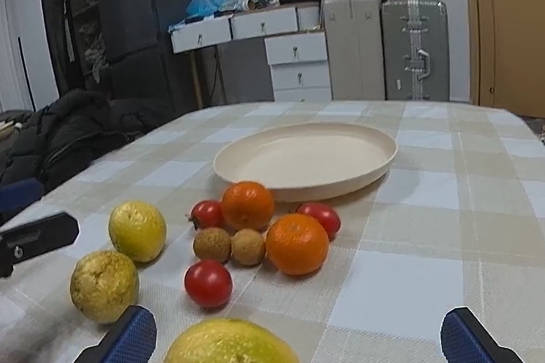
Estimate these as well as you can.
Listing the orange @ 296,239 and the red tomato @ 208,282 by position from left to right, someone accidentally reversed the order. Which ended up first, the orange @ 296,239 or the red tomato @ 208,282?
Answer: the orange
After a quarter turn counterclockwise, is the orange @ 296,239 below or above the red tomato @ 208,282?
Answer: above
